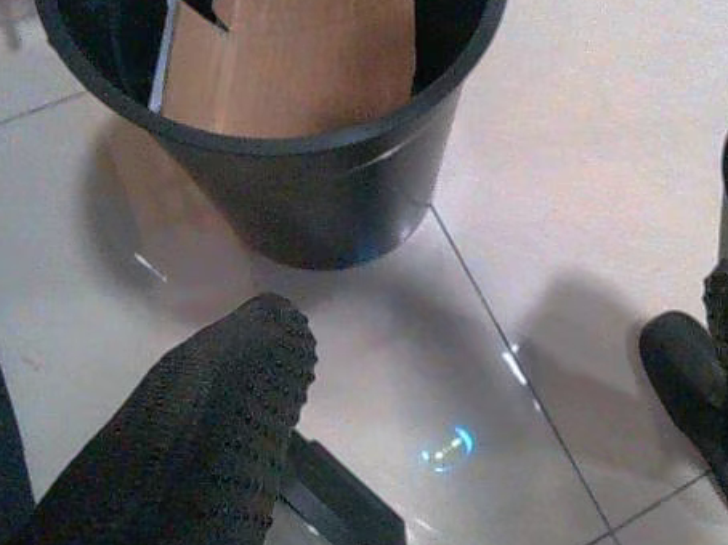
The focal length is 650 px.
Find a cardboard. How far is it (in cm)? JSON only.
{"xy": [307, 53], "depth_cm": 49.6}
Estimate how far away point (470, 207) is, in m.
0.63
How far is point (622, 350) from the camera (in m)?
0.60
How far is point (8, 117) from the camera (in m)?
0.60
